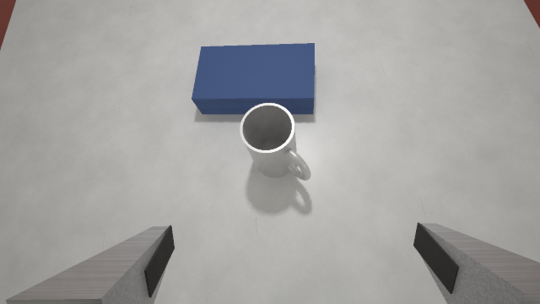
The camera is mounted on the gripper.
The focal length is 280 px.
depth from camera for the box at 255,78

Roughly 0.429 m from the viewpoint.

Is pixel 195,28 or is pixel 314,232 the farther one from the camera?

Pixel 195,28 is further.

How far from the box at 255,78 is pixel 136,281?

0.379 m

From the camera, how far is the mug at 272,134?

Roughly 0.425 m.

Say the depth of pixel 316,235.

Around 0.386 m.

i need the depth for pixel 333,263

0.371 m or so.

